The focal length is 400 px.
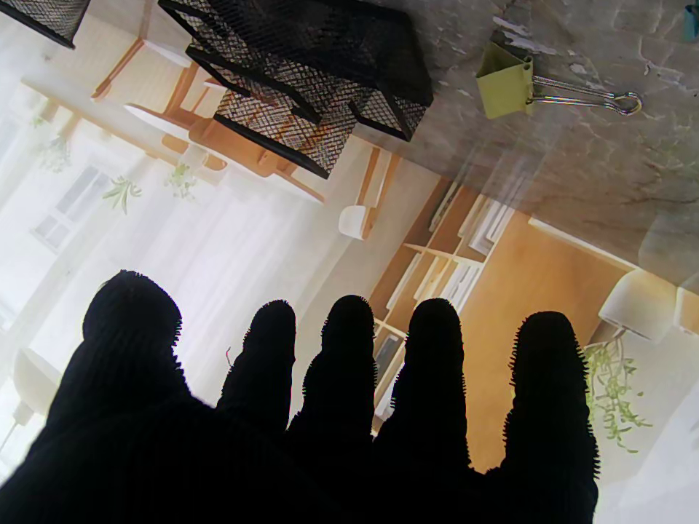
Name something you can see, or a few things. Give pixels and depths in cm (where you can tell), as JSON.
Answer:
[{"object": "yellow-green binder clip", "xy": [504, 79], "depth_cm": 22.7}, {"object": "black mesh desk organizer", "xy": [313, 66]}]

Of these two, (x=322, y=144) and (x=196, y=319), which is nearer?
(x=322, y=144)

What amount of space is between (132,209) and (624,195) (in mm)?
635

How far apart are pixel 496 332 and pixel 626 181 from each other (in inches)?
10.46

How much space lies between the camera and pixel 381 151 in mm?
590

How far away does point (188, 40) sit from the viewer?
547 mm

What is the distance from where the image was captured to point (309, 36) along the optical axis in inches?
10.92

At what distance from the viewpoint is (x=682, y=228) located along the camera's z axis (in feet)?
1.094

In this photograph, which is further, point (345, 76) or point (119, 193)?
point (119, 193)

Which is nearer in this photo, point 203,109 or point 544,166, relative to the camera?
point 544,166

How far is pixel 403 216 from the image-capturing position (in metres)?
0.565

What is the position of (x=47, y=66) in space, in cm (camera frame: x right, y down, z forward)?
(-56.1, -36.3, 71.0)

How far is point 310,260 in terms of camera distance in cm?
56.1

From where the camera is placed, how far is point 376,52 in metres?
0.260

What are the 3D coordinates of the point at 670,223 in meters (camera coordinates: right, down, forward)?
(0.264, -0.031, 0.337)

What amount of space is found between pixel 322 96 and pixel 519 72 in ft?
0.439

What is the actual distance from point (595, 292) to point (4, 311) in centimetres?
87.1

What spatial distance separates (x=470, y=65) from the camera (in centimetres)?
25.9
